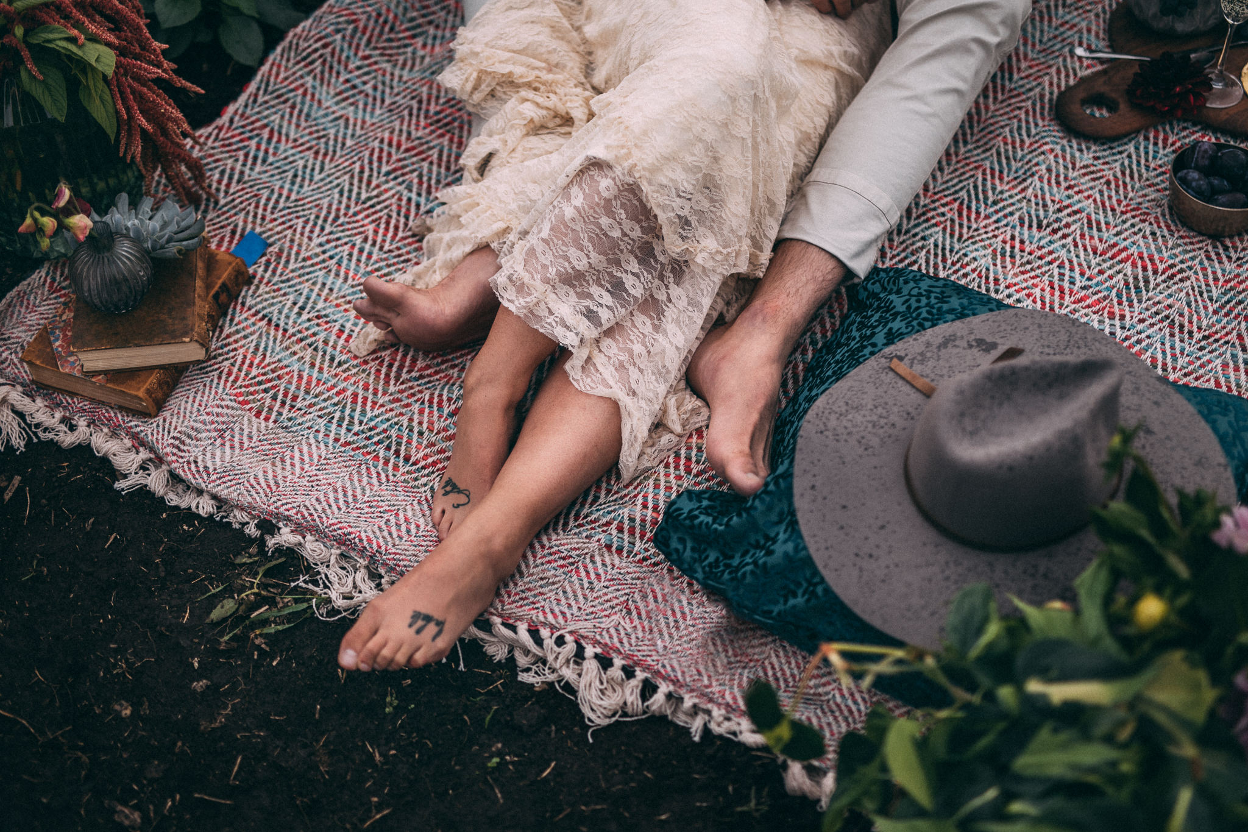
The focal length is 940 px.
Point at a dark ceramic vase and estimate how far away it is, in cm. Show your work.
Pixel: (110, 271)
Edge pixels: (91, 230), (131, 308)
Size in pixels = √((131 - 91)² + (308 - 230)²) = 88 px
Actual size ≈ 8.9 cm
Depth = focal length × actual size / size in pixels = 940 × 8.9 / 88 = 95.1 cm
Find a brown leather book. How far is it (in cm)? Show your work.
Pixel: (163, 316)
Edge pixels: (83, 362), (246, 267)
Size in pixels = √((246 - 83)² + (362 - 267)²) = 189 px
Actual size ≈ 20.0 cm
Depth = focal length × actual size / size in pixels = 940 × 20.0 / 189 = 99.5 cm
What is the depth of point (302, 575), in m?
0.951
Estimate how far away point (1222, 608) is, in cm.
51.9
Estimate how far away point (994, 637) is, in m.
0.548
